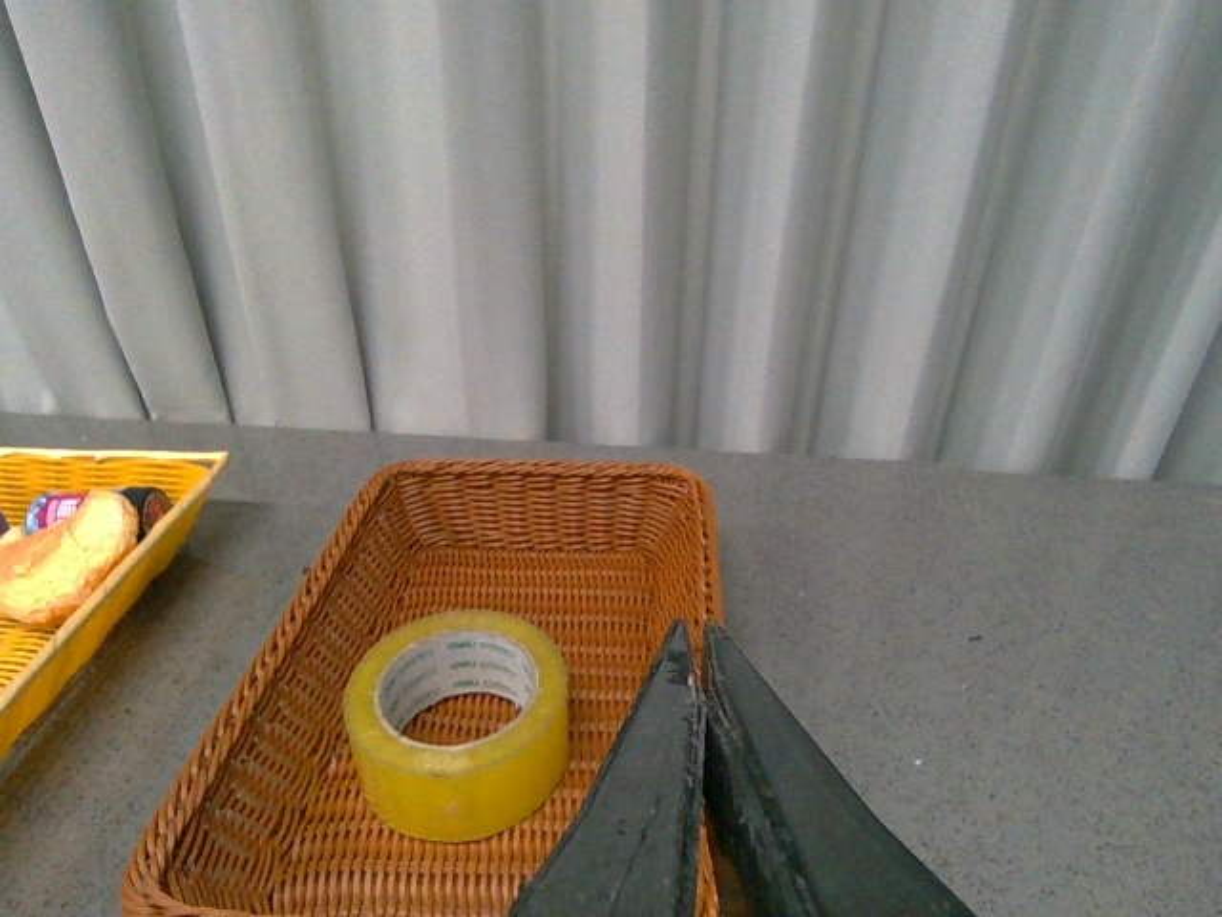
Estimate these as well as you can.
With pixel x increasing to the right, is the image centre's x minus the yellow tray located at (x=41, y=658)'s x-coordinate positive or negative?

positive

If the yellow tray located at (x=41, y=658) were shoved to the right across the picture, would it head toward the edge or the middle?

the middle

